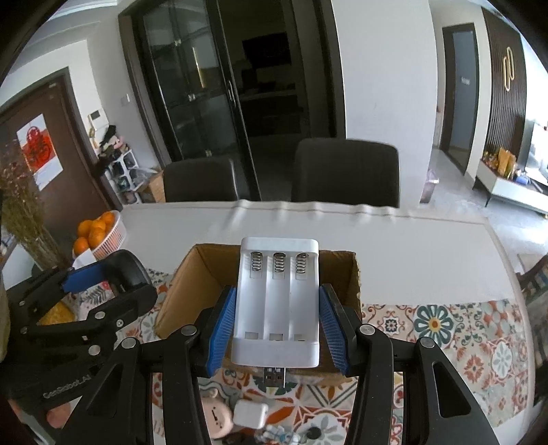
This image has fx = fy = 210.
point-to-point distance the white adapter at (250, 414)–the white tabletop at (394, 246):
43.7cm.
the white tabletop at (394, 246) distance from lens:
43.0cm.
depth to the spot at (117, 314):
9.0cm.
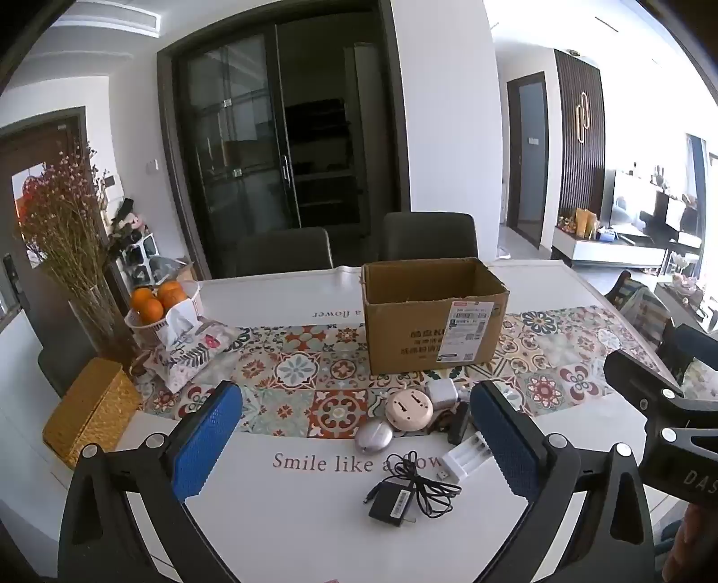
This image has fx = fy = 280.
point-to-point distance the white table at (291, 529)–the open cardboard box at (433, 314):
37.0cm.
the white table at (291, 529) distance from lens:
26.0cm.
depth to the silver oval case at (373, 437):
35.0cm.
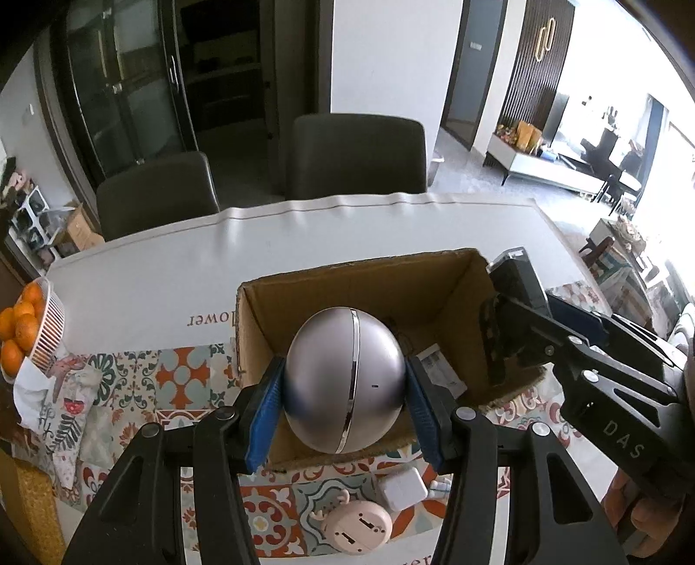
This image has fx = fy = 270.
point-to-point distance the white charger block at (402, 489)–the open cardboard box at (348, 270):
23.6cm.
the white charger block at (402, 489) distance from lens:
22.5cm.
depth to the spot at (243, 300):
20.7cm.
